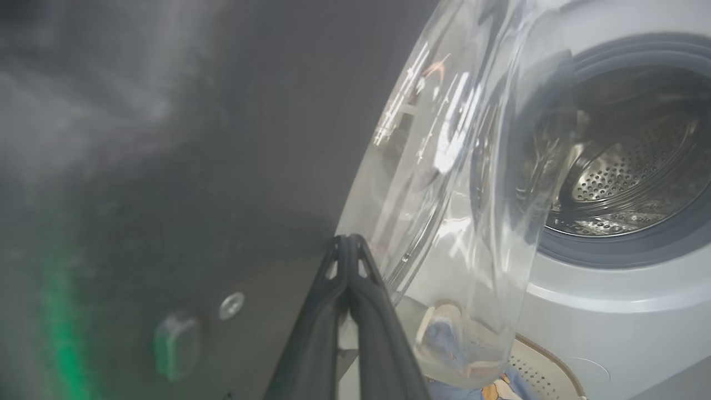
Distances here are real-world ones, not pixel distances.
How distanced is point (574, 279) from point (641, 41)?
0.35 m

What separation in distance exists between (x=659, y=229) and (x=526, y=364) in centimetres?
30.9

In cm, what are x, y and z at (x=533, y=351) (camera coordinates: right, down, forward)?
(33.0, 29.1, 49.2)

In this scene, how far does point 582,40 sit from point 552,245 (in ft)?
1.00

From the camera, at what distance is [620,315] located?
41.6 centimetres

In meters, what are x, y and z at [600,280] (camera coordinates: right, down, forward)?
(0.393, 0.139, 0.425)

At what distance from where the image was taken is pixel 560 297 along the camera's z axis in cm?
45.8

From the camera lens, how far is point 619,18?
27.6cm

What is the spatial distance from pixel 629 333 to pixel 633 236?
0.17 meters

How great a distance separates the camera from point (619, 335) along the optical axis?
0.43 metres

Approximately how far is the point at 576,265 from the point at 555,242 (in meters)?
0.05

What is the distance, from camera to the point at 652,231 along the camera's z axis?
0.38 metres

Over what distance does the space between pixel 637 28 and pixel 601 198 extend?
24.3 cm

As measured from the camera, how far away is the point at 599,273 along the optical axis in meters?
0.42

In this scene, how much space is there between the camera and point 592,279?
1.409 ft

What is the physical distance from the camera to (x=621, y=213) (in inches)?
15.74

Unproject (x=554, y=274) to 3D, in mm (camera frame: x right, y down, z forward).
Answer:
(338, 138, 456)

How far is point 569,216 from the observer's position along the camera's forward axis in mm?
438
